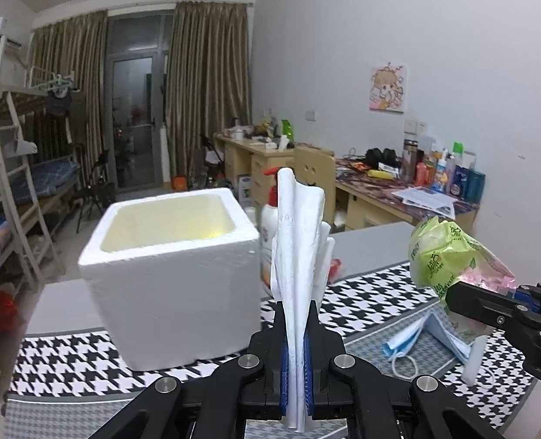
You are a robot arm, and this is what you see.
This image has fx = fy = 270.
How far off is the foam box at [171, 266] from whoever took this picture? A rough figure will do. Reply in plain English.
The foam box at [171, 266] has a depth from the camera of 0.22 metres.
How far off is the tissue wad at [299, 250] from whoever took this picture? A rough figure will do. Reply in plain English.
The tissue wad at [299, 250] has a depth from the camera of 0.11 metres.
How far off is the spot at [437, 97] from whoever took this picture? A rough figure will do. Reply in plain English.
The spot at [437, 97] has a depth from the camera of 1.11 metres.
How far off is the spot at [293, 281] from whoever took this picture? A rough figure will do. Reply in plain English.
The spot at [293, 281] has a depth from the camera of 0.10 metres.
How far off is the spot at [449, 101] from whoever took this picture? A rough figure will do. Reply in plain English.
The spot at [449, 101] has a depth from the camera of 1.05 metres.
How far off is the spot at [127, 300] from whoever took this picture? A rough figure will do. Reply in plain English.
The spot at [127, 300] has a depth from the camera of 0.22 metres.
